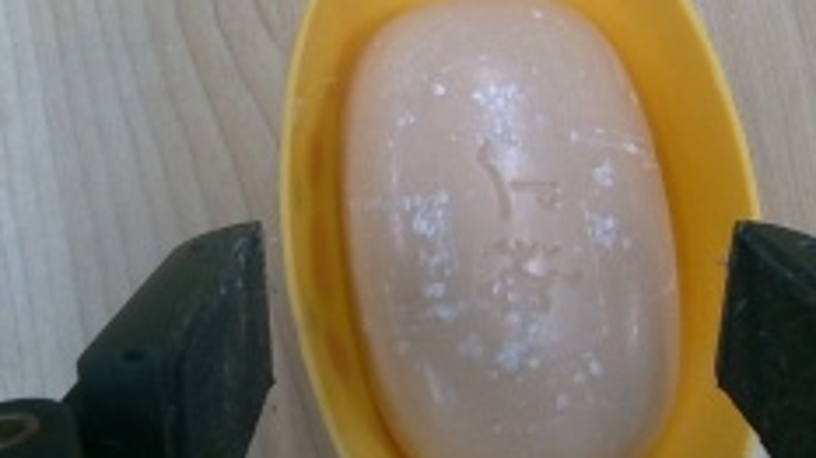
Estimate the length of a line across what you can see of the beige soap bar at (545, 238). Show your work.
Physical size ≈ 4.7 cm
Opposite edges: (356, 270), (666, 219)
Apparent size = √((666 - 356)² + (270 - 219)²) = 314 px
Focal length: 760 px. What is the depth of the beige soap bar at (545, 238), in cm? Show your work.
Depth = focal length × physical size / apparent size = 760 × 4.7 / 314 = 11.4 cm
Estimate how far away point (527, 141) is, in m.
0.110
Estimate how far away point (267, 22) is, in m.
0.182
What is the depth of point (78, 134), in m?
0.179
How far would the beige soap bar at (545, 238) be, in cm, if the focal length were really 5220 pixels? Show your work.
Depth = focal length × physical size / apparent size = 5220 × 4.7 / 314 = 78.1 cm
